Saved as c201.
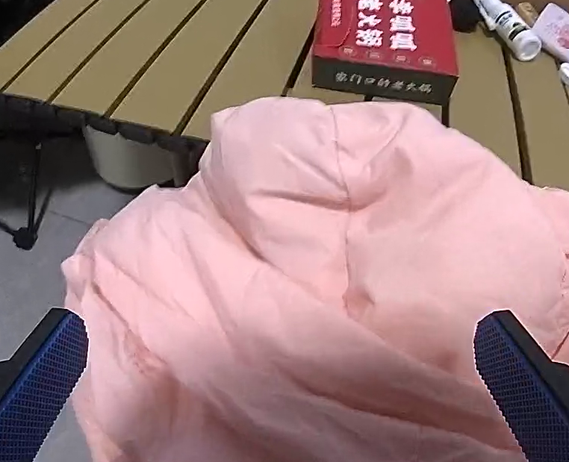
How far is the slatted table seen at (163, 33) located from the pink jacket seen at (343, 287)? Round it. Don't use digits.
Thirty centimetres
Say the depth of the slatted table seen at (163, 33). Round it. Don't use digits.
Thirty-six centimetres
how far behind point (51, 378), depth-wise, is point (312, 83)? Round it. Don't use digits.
Twenty-four centimetres
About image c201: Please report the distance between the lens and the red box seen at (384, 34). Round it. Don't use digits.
Thirty-one centimetres
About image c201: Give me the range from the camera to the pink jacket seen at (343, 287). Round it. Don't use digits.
Eighteen centimetres
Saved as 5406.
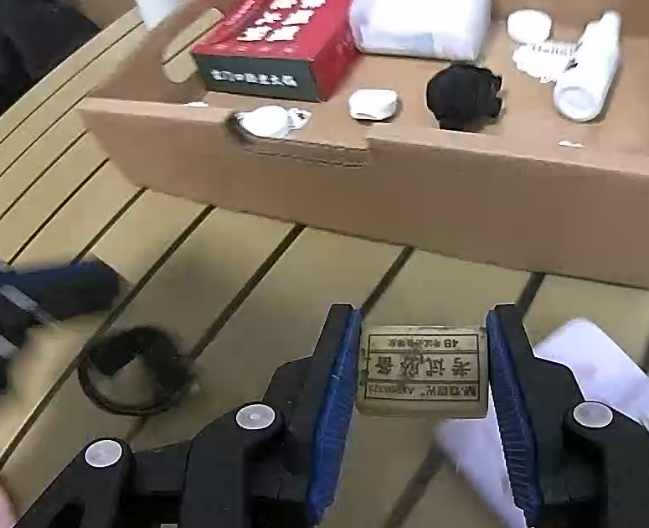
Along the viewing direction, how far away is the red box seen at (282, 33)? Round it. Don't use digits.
Thirty-one centimetres
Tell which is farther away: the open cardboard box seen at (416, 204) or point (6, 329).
The open cardboard box seen at (416, 204)
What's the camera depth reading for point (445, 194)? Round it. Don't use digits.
Nineteen centimetres
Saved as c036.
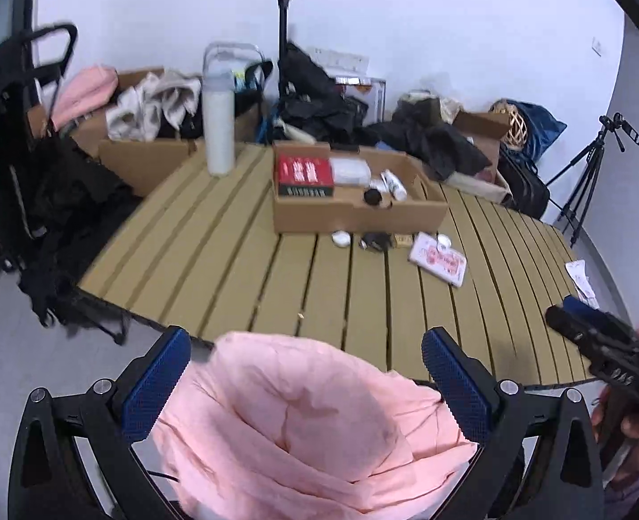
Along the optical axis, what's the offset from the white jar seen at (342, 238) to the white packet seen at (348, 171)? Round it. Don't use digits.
Ten centimetres
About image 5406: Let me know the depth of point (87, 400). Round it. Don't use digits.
Twenty-four centimetres
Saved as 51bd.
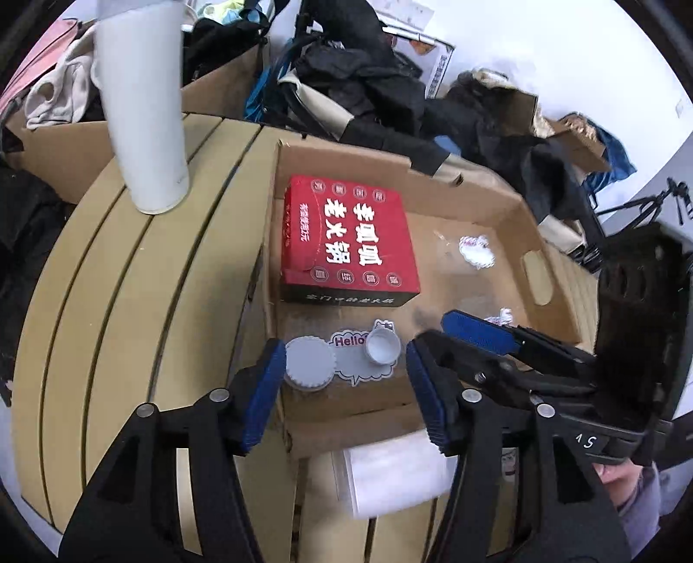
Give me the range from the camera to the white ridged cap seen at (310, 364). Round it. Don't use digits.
Seventeen centimetres
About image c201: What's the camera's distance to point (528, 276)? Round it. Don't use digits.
Sixteen centimetres
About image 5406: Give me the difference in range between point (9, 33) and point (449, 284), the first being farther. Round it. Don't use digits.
Forty-four centimetres
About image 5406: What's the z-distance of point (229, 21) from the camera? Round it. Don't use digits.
Thirty-four centimetres
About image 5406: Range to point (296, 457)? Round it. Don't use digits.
Eight centimetres
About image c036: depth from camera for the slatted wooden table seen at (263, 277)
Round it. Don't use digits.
Thirty-eight centimetres
